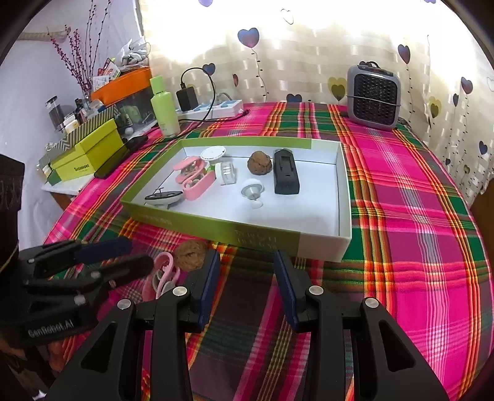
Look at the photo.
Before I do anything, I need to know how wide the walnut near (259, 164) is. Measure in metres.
about 0.029 m

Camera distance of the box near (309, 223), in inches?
about 6.8 in

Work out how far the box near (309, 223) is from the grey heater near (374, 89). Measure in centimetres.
about 31.5 cm

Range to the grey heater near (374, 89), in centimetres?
about 24.9 cm

